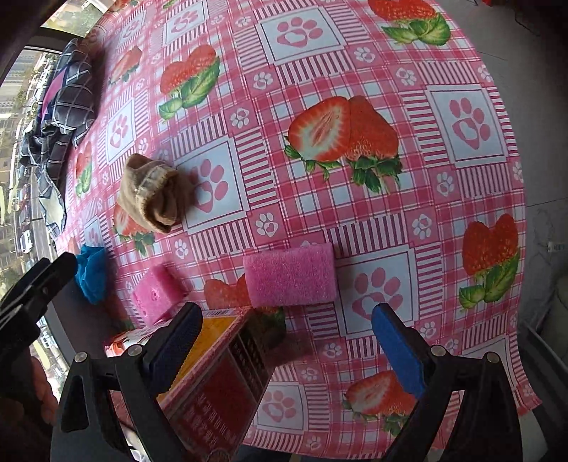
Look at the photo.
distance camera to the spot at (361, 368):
17.9 cm.
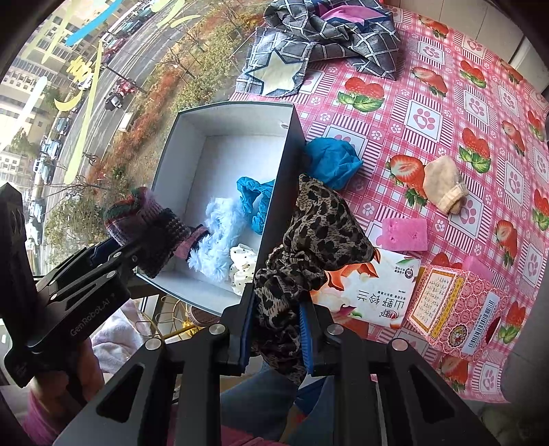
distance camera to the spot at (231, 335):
7.2 cm.
